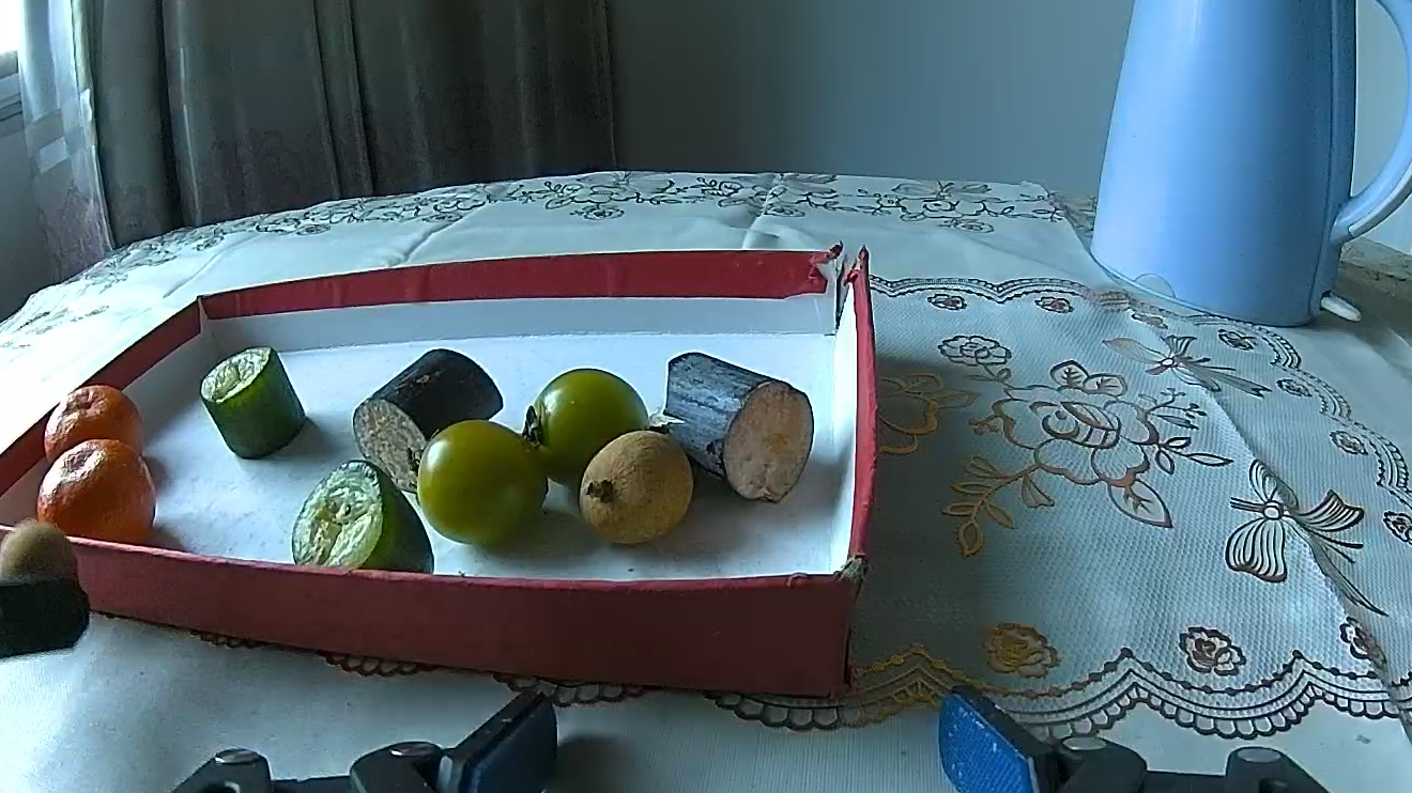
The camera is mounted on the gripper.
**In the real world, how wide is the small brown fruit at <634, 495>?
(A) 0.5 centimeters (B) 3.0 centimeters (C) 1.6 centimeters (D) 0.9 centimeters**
B

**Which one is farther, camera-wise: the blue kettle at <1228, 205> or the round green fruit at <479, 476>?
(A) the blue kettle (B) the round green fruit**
A

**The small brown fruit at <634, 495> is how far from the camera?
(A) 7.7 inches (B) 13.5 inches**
A

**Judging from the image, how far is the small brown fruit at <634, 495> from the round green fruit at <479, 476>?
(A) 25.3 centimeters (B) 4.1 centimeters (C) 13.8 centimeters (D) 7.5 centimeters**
B

